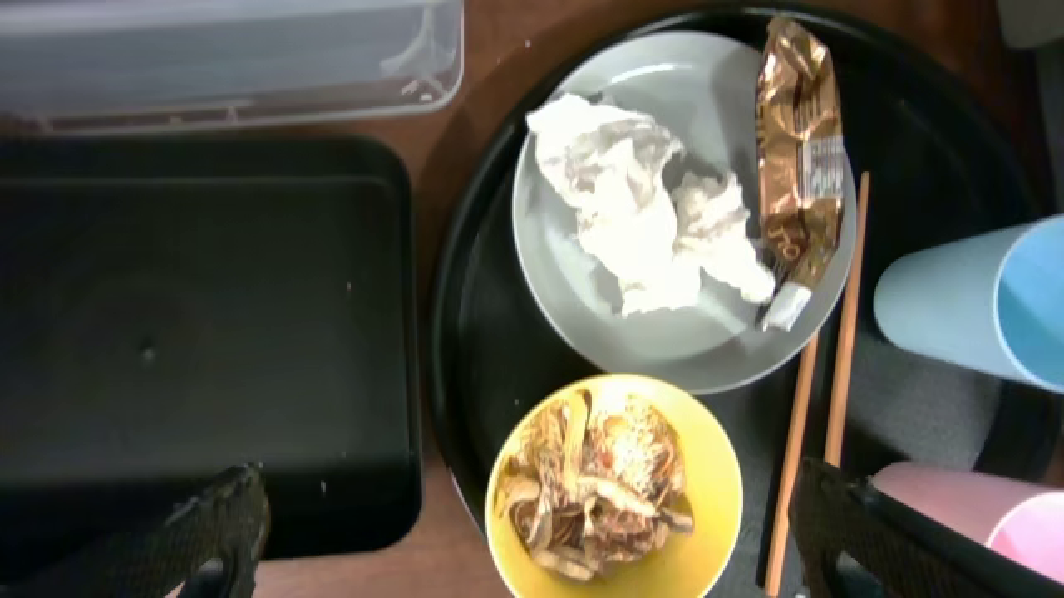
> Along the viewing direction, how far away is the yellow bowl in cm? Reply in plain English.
The camera is separated from the yellow bowl by 26.3 cm.
